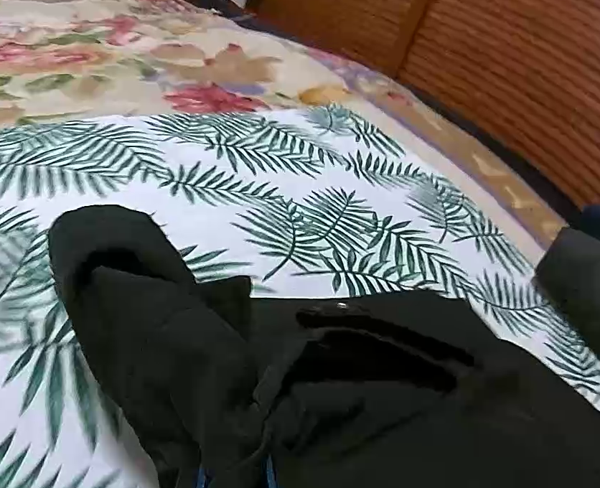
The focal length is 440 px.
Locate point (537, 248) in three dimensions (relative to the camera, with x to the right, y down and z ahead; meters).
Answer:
(0.289, -0.009, 0.494)

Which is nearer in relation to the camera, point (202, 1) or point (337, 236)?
point (337, 236)

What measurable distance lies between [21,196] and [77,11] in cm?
92.5

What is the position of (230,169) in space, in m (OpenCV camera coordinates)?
(-0.061, -0.069, 0.403)

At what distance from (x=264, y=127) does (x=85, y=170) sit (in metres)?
0.235

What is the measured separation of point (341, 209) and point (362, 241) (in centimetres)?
4.4

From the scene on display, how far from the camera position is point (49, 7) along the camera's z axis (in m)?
0.925

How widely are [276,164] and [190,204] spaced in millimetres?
132

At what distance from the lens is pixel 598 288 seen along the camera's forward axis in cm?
37.5

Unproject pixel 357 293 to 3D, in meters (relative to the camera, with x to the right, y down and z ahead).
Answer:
(0.041, 0.034, 0.317)

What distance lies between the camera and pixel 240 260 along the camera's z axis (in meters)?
0.298

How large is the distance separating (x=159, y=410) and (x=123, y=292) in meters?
0.038

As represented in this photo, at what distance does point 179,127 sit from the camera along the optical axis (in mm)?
449

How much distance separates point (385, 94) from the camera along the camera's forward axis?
0.737m

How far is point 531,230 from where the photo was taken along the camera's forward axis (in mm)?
525

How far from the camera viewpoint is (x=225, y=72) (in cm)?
64.9

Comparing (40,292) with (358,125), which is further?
(358,125)

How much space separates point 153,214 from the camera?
307 millimetres

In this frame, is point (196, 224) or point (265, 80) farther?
point (265, 80)

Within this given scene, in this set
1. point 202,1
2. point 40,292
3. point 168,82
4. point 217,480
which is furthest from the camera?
point 202,1

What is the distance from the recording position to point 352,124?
0.599m

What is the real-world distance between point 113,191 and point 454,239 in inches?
12.82

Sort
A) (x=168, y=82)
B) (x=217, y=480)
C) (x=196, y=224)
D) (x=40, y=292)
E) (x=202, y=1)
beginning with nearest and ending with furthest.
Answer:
(x=217, y=480) → (x=40, y=292) → (x=196, y=224) → (x=168, y=82) → (x=202, y=1)
